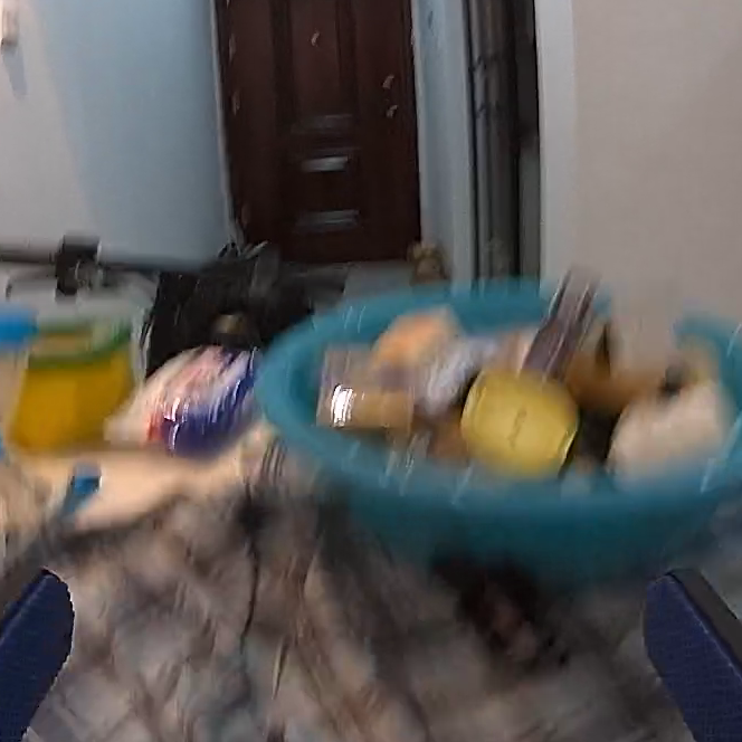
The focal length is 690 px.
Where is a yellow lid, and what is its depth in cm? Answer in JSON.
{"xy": [519, 421], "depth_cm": 34.2}
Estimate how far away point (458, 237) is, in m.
3.47
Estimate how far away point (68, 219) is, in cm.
156.7
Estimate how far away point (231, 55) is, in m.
3.79
